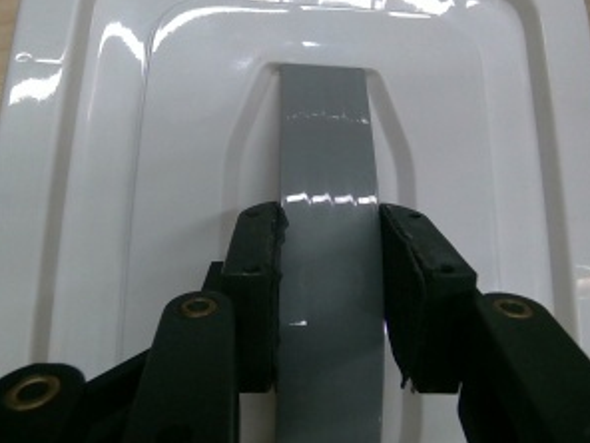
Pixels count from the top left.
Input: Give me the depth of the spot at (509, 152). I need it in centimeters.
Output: About 12.5 centimeters
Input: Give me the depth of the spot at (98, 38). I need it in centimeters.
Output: About 12.3 centimeters
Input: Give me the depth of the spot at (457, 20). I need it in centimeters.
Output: About 13.6 centimeters
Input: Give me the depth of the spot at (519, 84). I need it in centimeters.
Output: About 13.2 centimeters
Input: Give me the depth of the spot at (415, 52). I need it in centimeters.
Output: About 13.2 centimeters
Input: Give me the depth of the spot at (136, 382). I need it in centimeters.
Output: About 6.6 centimeters
